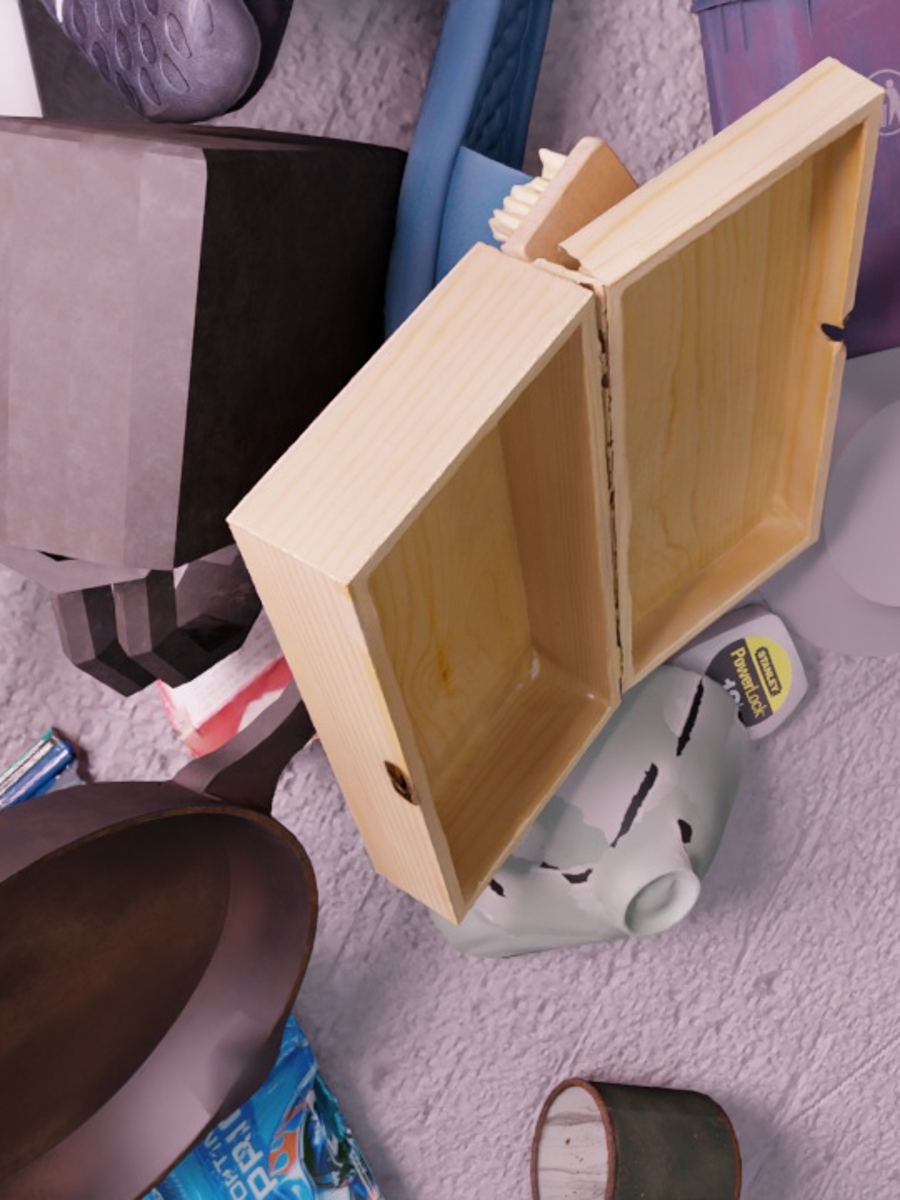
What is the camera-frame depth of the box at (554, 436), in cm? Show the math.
Edge pixels: (881, 98), (307, 715)
Physical size parallel to the image plane ≈ 30.5 cm
Apparent size = √((881 − 307)² + (715 − 98)²) = 843 px
Focal length ≈ 1530 px
Distance from the camera = focal length × physical size / apparent size = 1530 × 30.5 / 843 = 55.4 cm
